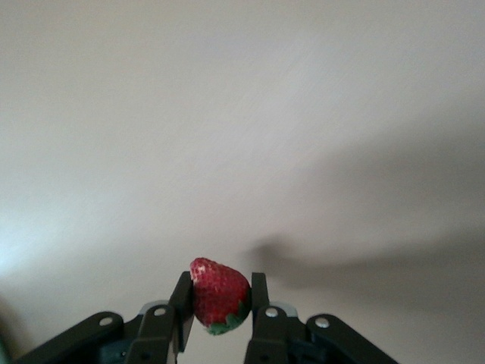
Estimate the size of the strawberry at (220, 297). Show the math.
Real span ≈ 3.1 cm
Endpoints: (218, 263), (224, 332)
Span in the image = sqrt((224 - 218)^2 + (332 - 263)^2) = 69 px
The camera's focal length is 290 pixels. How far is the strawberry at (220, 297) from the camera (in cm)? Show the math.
Distance = focal length * real span / span in the image = 290 * 3.1 / 69 = 13.0 cm
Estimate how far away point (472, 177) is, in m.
0.14
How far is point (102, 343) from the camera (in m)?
0.10
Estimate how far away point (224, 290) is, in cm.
13.7
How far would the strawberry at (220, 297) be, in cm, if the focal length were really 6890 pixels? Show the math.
Distance = focal length * real span / span in the image = 6890 * 3.1 / 69 = 309.6 cm
